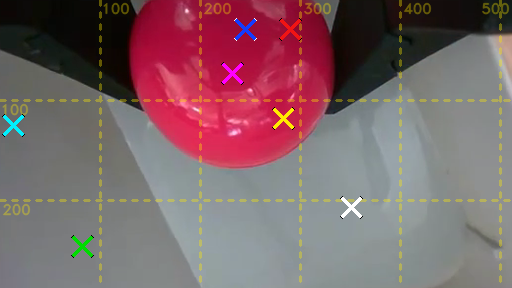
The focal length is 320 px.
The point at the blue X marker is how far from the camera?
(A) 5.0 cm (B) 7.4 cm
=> B
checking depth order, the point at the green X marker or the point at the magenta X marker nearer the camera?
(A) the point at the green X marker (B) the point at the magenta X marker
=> B
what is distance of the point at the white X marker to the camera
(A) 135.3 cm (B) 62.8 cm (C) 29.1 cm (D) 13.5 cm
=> D
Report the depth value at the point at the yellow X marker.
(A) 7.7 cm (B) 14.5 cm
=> A
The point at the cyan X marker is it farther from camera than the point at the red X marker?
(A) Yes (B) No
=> A
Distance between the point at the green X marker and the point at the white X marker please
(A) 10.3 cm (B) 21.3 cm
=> A
